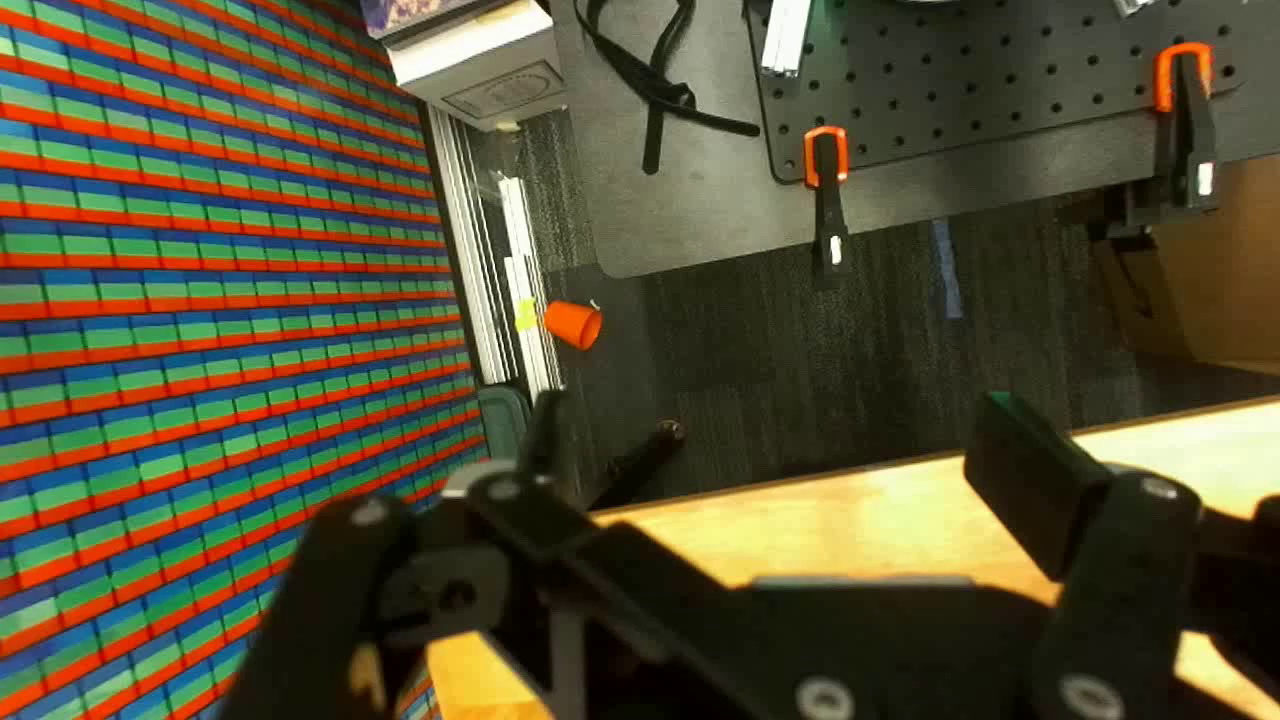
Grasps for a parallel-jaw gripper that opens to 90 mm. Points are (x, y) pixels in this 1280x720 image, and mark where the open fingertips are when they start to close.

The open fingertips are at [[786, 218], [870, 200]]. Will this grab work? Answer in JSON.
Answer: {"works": true}

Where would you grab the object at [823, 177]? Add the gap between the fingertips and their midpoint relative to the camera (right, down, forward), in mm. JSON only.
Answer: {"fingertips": [[800, 207], [854, 196]], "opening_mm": 39, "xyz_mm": [135, -118, 539]}

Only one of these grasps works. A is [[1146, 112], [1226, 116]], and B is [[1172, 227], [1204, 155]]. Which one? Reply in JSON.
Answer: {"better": "A", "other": "finger_hits_object"}

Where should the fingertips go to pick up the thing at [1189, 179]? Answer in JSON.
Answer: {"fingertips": [[1148, 135], [1220, 126]]}

